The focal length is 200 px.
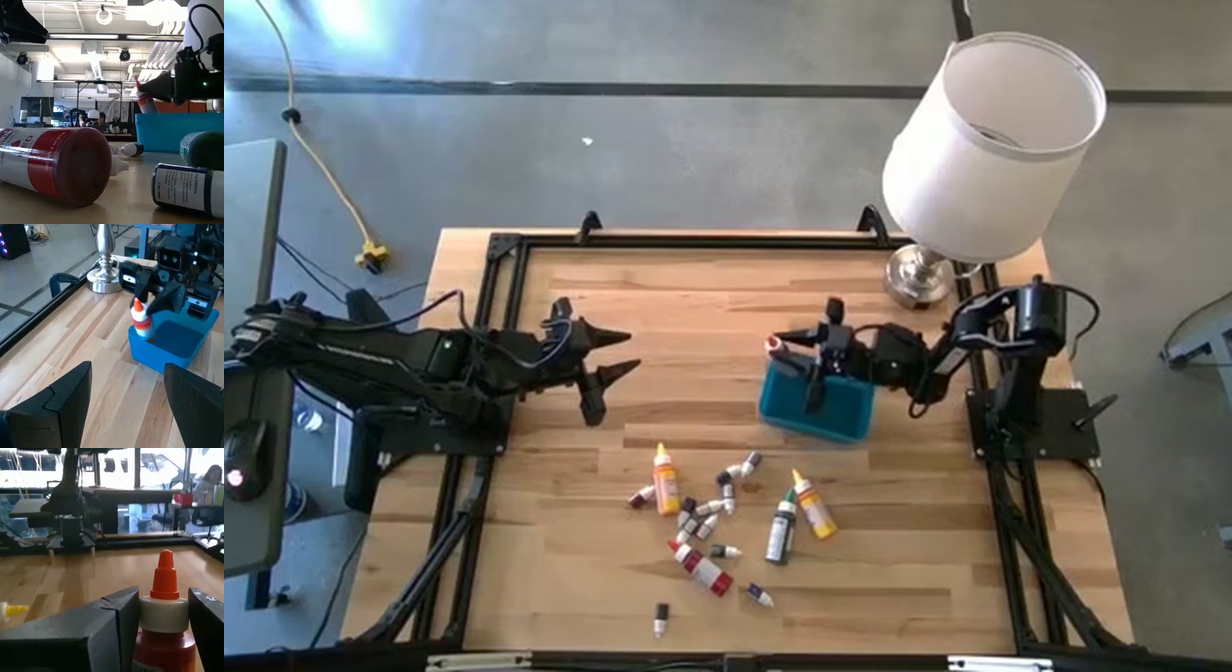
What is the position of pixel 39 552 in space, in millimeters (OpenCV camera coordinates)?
(-193, -21, 590)

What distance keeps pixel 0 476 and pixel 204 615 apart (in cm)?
369.2

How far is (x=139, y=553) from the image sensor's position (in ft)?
1.86

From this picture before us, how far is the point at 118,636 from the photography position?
0.06m

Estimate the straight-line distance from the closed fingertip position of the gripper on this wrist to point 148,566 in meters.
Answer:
0.38

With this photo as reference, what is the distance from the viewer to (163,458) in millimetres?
3107

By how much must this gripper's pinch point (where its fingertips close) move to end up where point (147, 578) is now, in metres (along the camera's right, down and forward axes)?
(0.045, 0.021, 0.311)

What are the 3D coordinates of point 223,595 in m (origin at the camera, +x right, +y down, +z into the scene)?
(0.200, 0.065, 0.337)

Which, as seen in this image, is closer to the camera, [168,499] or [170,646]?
[170,646]

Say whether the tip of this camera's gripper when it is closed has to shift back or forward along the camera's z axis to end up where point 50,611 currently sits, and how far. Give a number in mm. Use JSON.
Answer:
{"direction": "forward", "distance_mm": 228}

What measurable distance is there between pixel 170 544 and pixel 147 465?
2.94 metres

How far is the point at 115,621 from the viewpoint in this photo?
62mm

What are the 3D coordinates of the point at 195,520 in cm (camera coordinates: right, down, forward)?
(132.2, -62.8, 302.6)

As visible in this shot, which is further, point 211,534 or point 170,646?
point 211,534

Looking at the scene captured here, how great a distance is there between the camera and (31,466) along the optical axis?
3.13 metres

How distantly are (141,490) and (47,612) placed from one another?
0.82 metres

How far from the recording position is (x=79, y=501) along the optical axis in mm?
552

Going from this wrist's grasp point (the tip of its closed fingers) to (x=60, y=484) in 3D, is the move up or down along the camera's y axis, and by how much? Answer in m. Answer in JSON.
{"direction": "up", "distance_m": 0.215}

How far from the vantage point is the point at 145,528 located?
3.51m

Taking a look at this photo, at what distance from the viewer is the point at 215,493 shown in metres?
2.15

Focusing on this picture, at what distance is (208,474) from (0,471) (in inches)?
115.21

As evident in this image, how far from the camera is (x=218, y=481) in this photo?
251.3 centimetres

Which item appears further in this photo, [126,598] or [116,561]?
[116,561]

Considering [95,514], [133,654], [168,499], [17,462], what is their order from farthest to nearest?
[17,462] → [168,499] → [95,514] → [133,654]

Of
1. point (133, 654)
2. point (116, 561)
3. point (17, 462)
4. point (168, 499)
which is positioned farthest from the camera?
point (17, 462)

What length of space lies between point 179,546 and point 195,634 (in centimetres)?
56.6

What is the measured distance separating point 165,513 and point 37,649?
10.733ft
